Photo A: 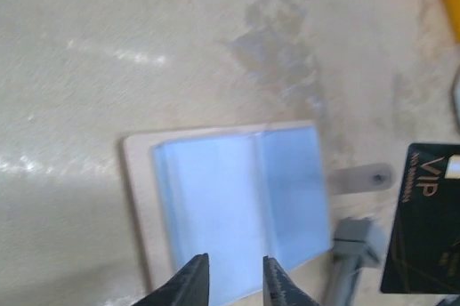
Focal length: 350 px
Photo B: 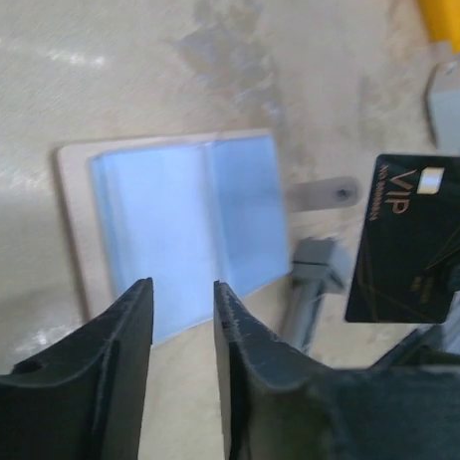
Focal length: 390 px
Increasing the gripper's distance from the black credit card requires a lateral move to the left.
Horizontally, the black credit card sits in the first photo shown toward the right.
